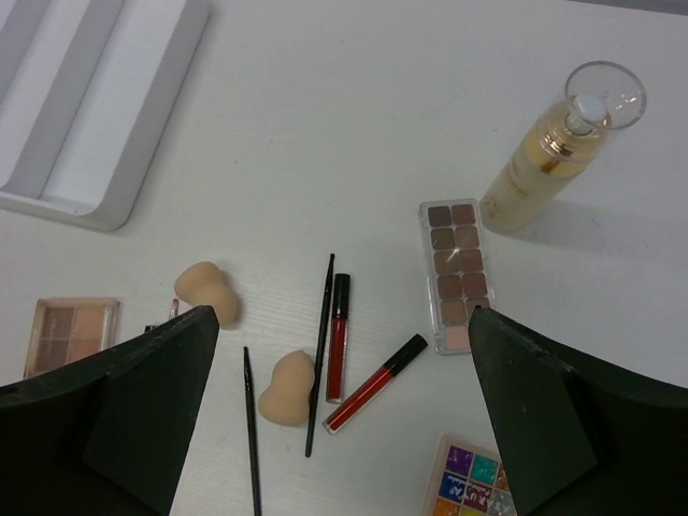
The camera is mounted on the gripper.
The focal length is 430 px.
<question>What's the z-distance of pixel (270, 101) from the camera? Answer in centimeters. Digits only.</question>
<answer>40.9</answer>
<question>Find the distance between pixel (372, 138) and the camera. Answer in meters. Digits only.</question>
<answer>0.394</answer>
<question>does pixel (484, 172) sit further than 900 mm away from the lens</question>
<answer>No</answer>
